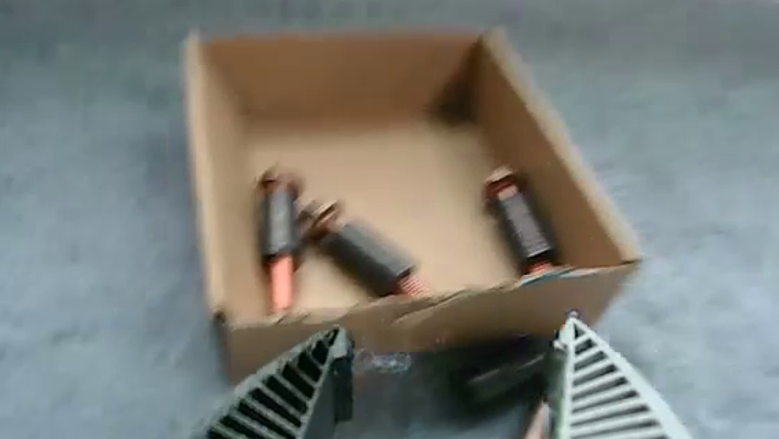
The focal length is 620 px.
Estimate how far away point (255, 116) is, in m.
0.325
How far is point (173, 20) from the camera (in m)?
0.386
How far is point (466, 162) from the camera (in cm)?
32.9
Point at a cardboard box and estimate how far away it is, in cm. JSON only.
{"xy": [393, 124], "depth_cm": 34.1}
